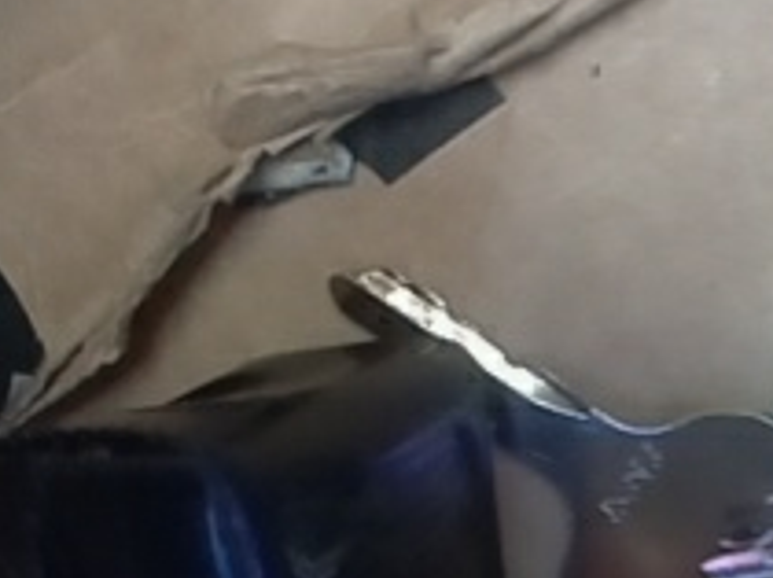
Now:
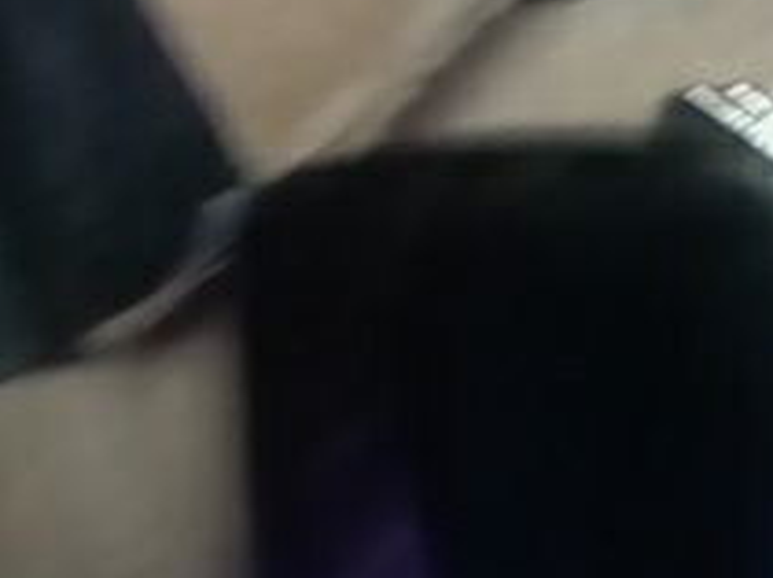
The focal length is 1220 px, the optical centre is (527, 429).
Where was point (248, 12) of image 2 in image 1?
[38, 231]
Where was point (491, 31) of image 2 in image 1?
[203, 243]
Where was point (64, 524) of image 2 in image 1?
out of view
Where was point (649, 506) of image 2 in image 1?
out of view
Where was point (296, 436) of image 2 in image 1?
out of view
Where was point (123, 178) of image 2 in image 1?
out of view
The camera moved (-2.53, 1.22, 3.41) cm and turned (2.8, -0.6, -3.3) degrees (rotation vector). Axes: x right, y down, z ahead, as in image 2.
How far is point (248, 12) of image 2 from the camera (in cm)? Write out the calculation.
Same point in image 1: (38, 231)
Lens distortion: small
Without the rotation = (38, 231) rotated by (-2.8, 0.6, 3.3) degrees = (67, 265)
Parallax in y = 265 - 12 = 253 px
Pixels from centre = 265 - 429 = -164 px
Depth = (focal length * move down - pixels from centre * move ahead) / parallax = (1220 * 1.22 - (-164) * 3.41) / 253 = (1488.4 - (-559.24)) / 253 = 2047.64 / 253 = 8.1 cm
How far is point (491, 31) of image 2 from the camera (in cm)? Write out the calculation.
Same point in image 1: (203, 243)
Lens distortion: small
Without the rotation = (203, 243) rotated by (-2.8, 0.6, 3.3) degrees = (228, 286)
Parallax in x = 228 - 491 = -263 px
Pixels from centre = 228 - 527 = -299 px
Depth = (focal length * move right - pixels from centre * move ahead) / parallax = (1220 * (-2.53) - (-299) * 3.41) / (-263) = (-3086.6 - (-1019.59)) / (-263) = -2067.01 / (-263) = 7.9 cm
